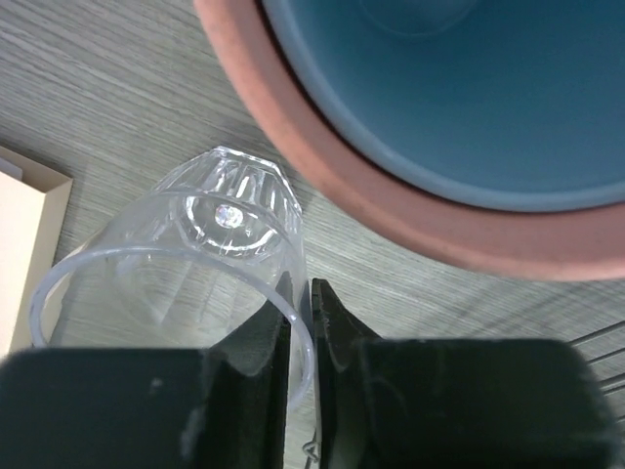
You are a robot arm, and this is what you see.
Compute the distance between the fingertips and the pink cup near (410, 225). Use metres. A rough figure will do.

0.10 m

